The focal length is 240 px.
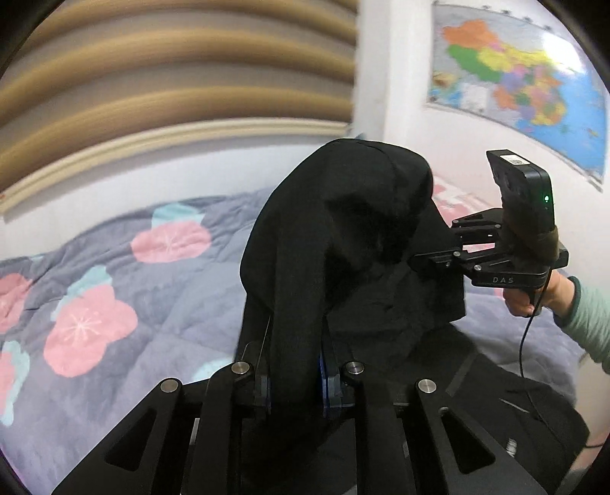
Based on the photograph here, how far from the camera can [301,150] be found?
87.7 cm

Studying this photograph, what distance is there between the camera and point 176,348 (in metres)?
0.318

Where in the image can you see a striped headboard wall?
[171, 76]

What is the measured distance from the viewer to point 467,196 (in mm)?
667

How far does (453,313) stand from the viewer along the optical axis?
0.219 metres

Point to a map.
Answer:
[514, 76]

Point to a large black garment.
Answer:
[342,243]

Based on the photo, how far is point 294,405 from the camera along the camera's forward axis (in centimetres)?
7.7

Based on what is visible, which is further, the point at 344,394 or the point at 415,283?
the point at 415,283

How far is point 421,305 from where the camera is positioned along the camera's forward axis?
0.700ft

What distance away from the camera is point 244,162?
0.759 meters

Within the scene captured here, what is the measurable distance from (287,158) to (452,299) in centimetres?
80.8

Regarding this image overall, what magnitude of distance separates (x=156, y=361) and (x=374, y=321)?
321 mm

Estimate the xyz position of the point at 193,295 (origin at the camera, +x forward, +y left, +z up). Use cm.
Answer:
(42.1, 20.7, -7.0)

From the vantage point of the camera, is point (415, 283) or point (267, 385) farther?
point (415, 283)

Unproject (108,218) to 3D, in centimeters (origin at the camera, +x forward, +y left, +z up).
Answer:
(53.5, 59.1, 12.6)

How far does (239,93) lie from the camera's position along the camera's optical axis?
582 mm

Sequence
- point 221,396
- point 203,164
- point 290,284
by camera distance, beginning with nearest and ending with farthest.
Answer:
point 221,396 < point 290,284 < point 203,164

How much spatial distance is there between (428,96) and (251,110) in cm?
78.3

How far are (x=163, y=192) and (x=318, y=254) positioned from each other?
2.366 ft
